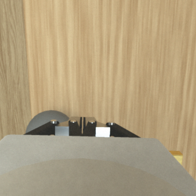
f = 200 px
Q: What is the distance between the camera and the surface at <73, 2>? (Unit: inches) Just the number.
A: 10.1
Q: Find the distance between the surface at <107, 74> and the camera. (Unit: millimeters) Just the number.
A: 282
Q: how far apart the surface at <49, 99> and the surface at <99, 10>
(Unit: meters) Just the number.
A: 0.141
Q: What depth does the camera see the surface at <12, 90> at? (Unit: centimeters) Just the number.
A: 88.0
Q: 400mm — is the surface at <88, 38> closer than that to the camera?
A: yes
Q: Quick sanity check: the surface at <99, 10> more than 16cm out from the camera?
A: yes
